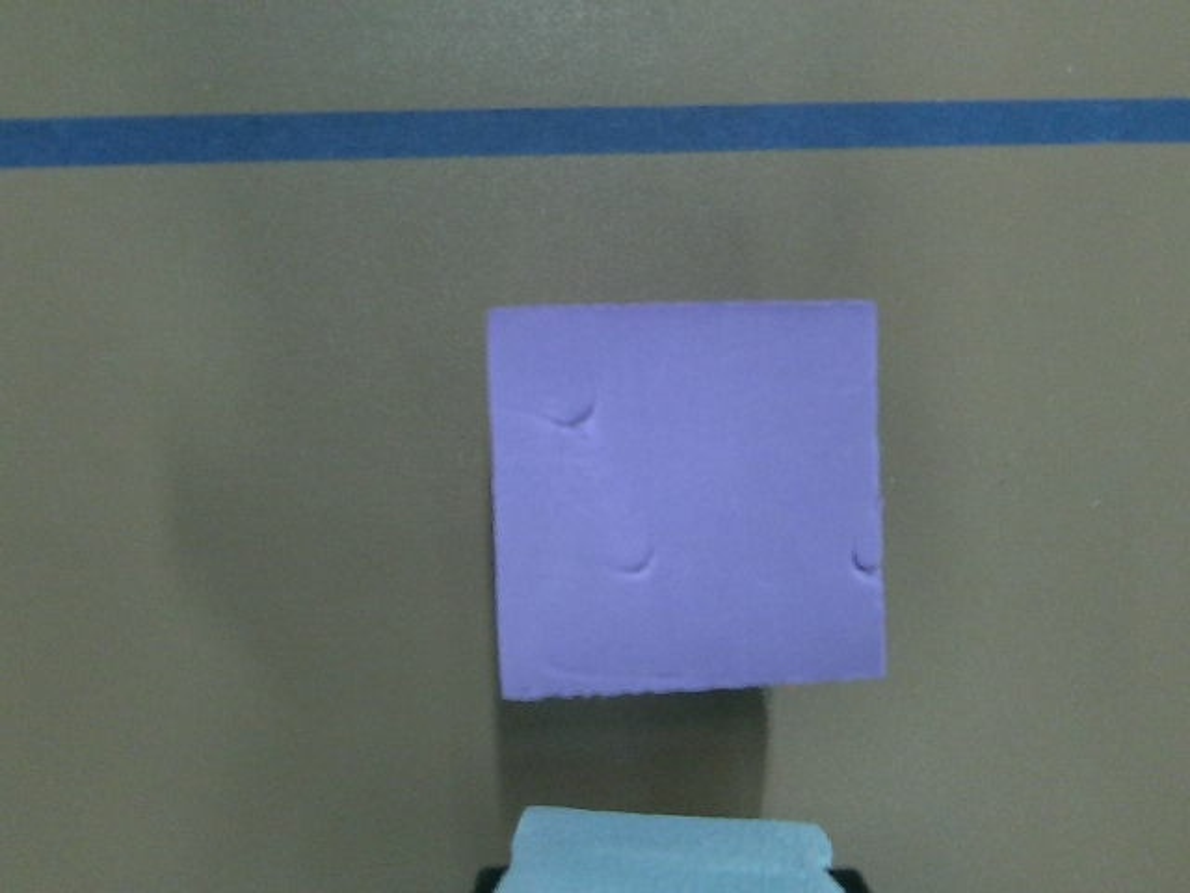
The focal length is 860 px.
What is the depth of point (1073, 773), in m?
0.206
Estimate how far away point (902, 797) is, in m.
0.203
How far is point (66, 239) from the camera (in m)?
0.183
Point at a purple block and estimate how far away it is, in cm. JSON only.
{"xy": [685, 493], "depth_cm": 13.4}
